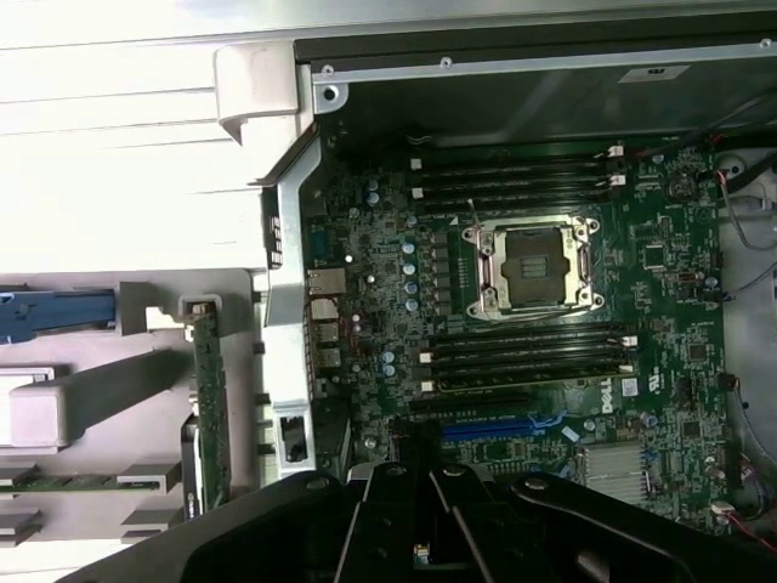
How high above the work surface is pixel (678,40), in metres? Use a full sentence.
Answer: Relative to the work surface, the height of pixel (678,40) is 0.147 m.
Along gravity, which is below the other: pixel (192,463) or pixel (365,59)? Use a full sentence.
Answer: Of pixel (192,463) and pixel (365,59), pixel (192,463) is lower.
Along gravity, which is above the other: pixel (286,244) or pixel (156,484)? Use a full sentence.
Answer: Of pixel (286,244) and pixel (156,484), pixel (286,244) is higher.
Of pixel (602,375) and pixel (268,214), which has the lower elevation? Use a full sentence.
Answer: Of pixel (602,375) and pixel (268,214), pixel (602,375) is lower.
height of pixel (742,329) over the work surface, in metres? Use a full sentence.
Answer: Pixel (742,329) is 0.000 m above the work surface.
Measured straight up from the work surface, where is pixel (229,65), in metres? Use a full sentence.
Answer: Measured up from the work surface, pixel (229,65) is at 0.163 m.
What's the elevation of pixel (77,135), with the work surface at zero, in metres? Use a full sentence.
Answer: Pixel (77,135) is 0.000 m above the work surface.
